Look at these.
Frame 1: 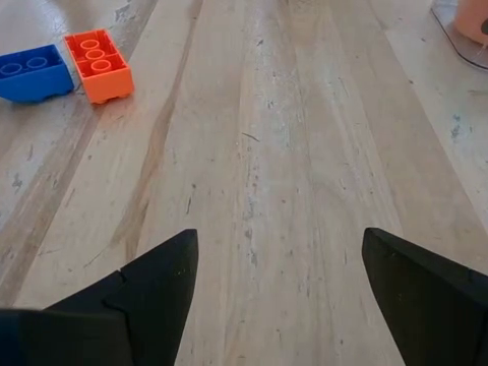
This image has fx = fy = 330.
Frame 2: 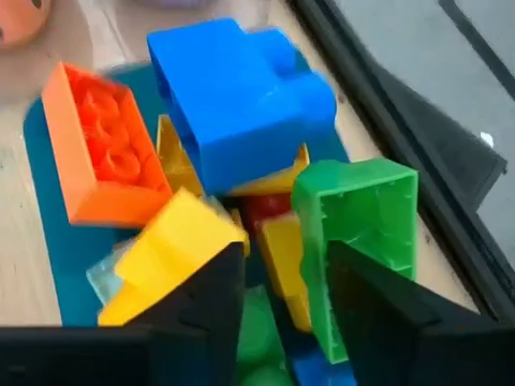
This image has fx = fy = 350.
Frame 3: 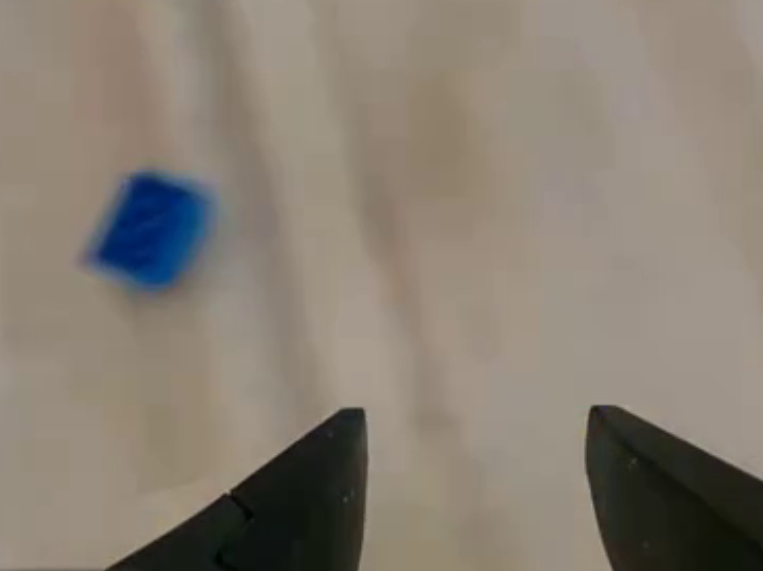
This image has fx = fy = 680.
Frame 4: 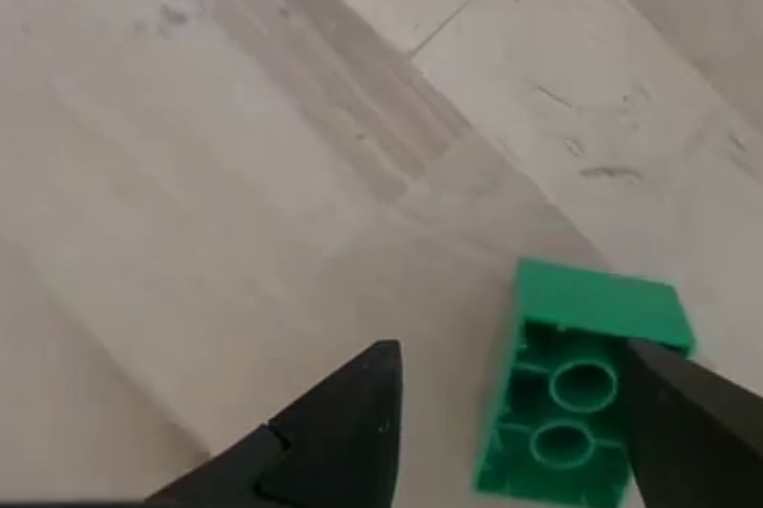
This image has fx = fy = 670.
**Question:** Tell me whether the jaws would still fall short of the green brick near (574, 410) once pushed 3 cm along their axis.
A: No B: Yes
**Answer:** A

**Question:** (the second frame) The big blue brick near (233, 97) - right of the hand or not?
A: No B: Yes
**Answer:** A

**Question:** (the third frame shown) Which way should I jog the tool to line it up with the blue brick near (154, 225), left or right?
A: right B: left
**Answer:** B

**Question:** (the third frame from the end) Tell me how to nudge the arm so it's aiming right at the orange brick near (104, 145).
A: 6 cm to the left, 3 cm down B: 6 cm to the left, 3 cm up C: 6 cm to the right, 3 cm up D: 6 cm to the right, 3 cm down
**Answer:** B

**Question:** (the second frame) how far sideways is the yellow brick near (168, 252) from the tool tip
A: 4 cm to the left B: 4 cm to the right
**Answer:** A

